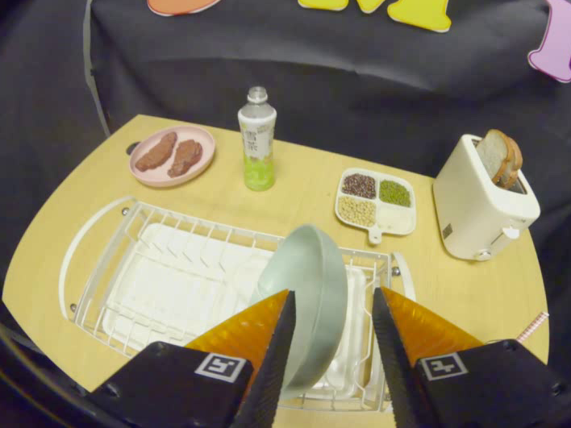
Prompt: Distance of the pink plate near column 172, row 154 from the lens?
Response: 22 inches.

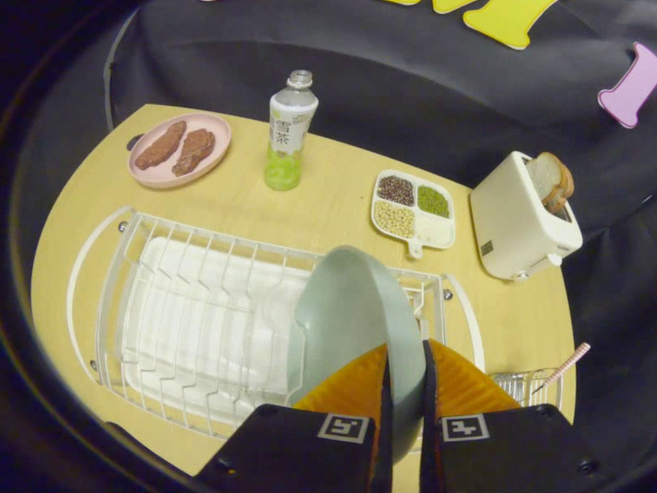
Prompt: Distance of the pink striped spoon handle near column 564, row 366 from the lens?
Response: 8 inches.

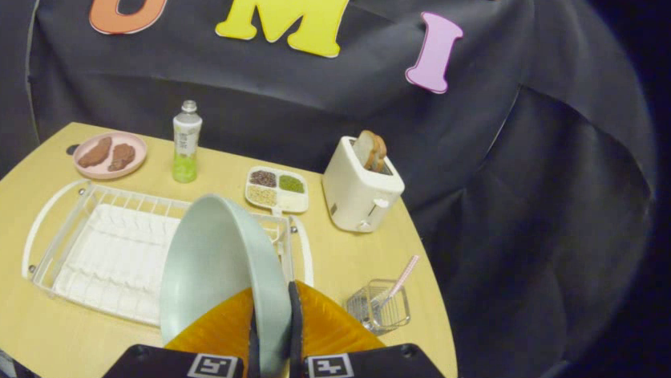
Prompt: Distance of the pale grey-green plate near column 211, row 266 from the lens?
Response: 8 inches.

